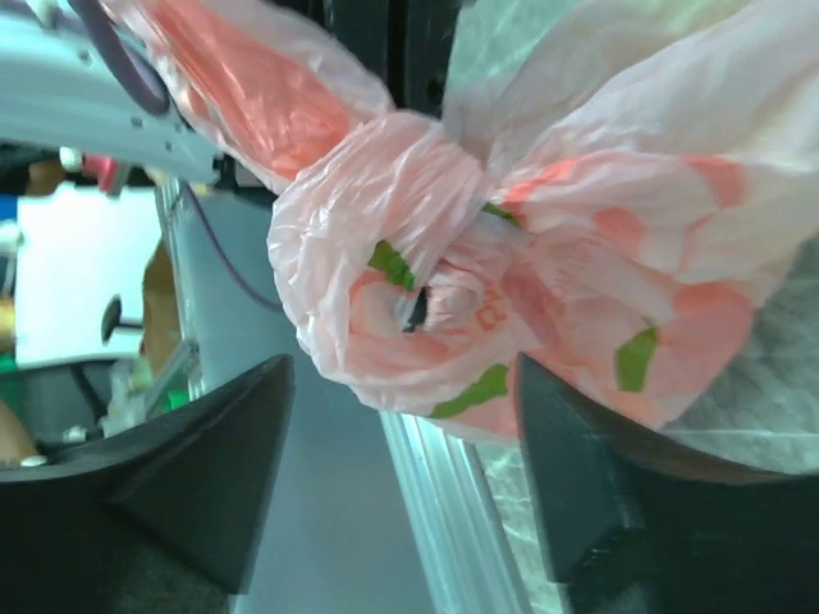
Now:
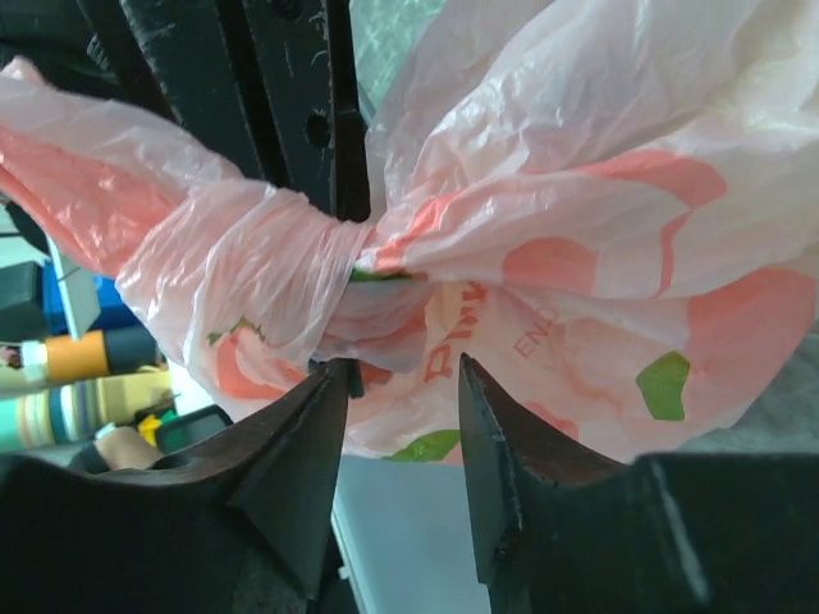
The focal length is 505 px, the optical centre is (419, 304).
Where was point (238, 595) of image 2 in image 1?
on the gripper
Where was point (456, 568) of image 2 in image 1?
[350, 583]
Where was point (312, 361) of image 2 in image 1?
moved
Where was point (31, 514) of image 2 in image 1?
on the gripper
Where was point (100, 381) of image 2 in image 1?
out of view
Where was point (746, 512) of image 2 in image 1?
on the gripper
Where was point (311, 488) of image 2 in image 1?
on the gripper
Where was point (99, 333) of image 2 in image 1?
out of view
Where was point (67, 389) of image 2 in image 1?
out of view
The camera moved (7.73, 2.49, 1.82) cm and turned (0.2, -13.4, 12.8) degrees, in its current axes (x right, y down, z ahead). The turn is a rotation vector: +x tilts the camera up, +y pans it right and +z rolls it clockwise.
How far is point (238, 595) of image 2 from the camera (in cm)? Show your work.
In image 1: it moves with the camera, so can't triangulate
Depth by eye ~ 6.8 cm
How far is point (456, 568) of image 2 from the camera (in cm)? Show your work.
In image 1: (350, 583)
Lens distortion: small
Corrected for the turn = (350, 583) rotated by (-0.2, 13.4, -12.8) degrees = (532, 583)
Disparity in x = 532 - 456 = 76 px
Pixels from centre = 532 - 419 = 113 px
Depth = (focal length * move right - pixels from centre * move ahead) / disparity = (505 * 7.73 - 113 * 1.82) / 76 = (3903.65 - 205.66) / 76 = 3697.99 / 76 = 48.7 cm
